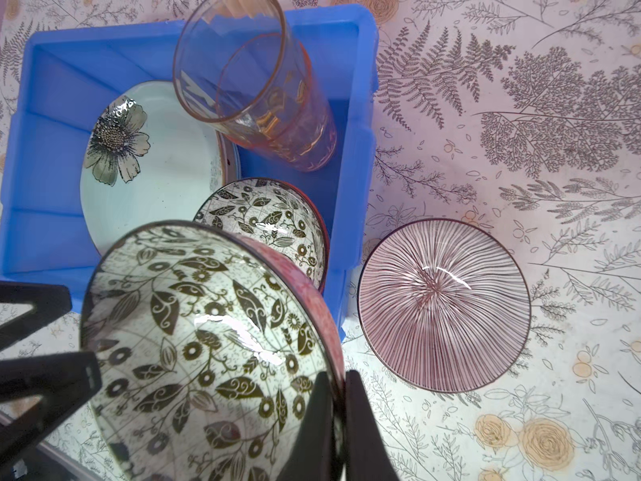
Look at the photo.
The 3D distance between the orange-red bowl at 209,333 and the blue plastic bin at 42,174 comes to 312 millimeters.
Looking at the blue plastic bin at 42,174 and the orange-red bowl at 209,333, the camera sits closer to the orange-red bowl.
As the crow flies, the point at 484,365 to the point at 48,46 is 477 millimeters.
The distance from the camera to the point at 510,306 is 167 millimeters.
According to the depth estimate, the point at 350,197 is 176 millimeters from the camera.
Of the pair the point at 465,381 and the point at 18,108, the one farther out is the point at 18,108.
